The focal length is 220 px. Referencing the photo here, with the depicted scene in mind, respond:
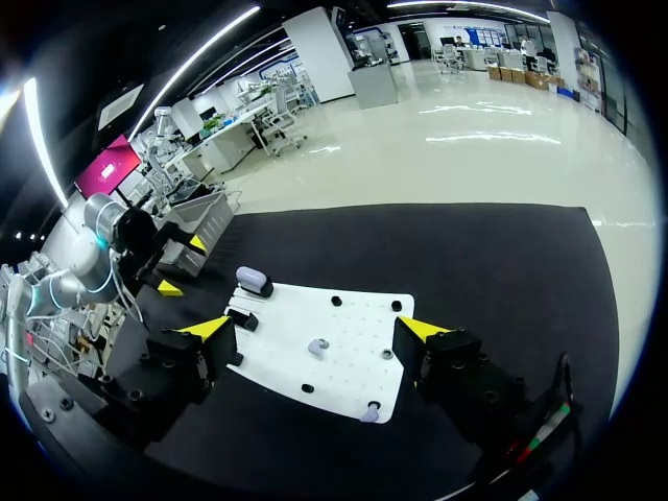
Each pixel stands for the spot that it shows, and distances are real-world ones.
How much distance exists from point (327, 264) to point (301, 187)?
1.94 meters

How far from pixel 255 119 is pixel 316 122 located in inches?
44.95

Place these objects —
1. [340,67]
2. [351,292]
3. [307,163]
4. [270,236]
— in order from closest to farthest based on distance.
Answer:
[351,292] < [270,236] < [307,163] < [340,67]

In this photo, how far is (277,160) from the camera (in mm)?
2995

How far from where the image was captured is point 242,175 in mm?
3142

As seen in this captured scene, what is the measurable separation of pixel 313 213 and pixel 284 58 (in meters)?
6.67

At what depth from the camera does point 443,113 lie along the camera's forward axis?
2.27m

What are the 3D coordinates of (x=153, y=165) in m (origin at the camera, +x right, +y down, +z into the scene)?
(-2.202, -1.032, 2.154)

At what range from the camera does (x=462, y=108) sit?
2243 millimetres

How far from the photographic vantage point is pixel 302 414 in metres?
0.20

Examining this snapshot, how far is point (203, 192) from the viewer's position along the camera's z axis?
1.94 metres

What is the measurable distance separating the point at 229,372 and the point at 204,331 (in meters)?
0.27

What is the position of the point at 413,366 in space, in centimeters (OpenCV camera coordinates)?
(4.0, 5.4, 8.0)

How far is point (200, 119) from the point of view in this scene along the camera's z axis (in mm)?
5143

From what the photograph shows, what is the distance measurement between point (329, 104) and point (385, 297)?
533.0cm

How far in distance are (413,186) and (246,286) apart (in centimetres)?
155.3

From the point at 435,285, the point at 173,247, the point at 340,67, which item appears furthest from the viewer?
the point at 340,67

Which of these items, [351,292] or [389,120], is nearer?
[351,292]

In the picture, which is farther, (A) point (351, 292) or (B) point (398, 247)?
(B) point (398, 247)

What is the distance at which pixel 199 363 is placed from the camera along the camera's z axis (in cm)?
6.1

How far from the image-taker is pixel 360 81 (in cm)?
294.2

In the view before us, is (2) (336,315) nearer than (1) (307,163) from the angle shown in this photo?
Yes

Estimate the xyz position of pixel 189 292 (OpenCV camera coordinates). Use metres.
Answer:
(-0.304, 0.113, 0.435)
